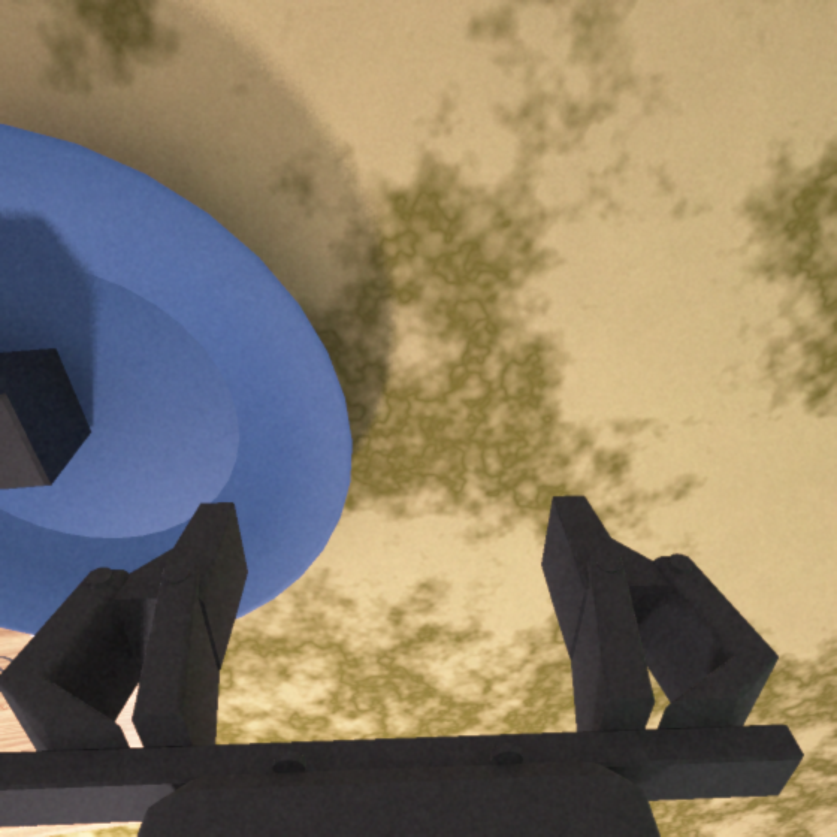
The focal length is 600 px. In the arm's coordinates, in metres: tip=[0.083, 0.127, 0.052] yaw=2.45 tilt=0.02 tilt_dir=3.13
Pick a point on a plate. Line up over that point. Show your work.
Plate: at (157, 381)
Going straight down, the gripper lands at: (389, 350)
Gap right in the image ≈ -0.093 m
Gap up in the image ≈ -0.010 m
Image right, in the arm's axes = (cos(yaw), sin(yaw)) = (cos(2.45), sin(2.45)) = (-0.770, 0.638)
Image up, in the arm's axes = (-sin(yaw), cos(yaw)) = (-0.638, -0.770)
Move = gap right × image right + gap up × image up = -0.093 × (-0.770, 0.638) + (-0.010) × (-0.638, -0.770) = (0.078, -0.052) m
Goal = tip + move = (0.083, 0.127) + (0.078, -0.052) = (0.161, 0.075) m
Length of the move = √(0.078² + (-0.052)²) = 0.094 m
Lined up before the move (within 0.02 m)? 0.094 ≥ 0.02, so no
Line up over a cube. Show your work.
Cube: at (36, 419)
Going straight down, the gripper lands at: (389, 350)
Gap right in the image ≈ -0.126 m
Gap up in the image ≈ -0.008 m
Image right, in the arm's axes = (cos(yaw), sin(yaw)) = (cos(2.45), sin(2.45)) = (-0.770, 0.638)
Image up, in the arm's axes = (-sin(yaw), cos(yaw)) = (-0.638, -0.770)
Move = gap right × image right + gap up × image up = -0.126 × (-0.770, 0.638) + (-0.008) × (-0.638, -0.770) = (0.102, -0.074) m
Goal = tip + move = (0.083, 0.127) + (0.102, -0.074) = (0.185, 0.053) m
Length of the move = √(0.102² + (-0.074)²) = 0.126 m
Lined up before the move (within 0.02 m)? 0.126 ≥ 0.02, so no
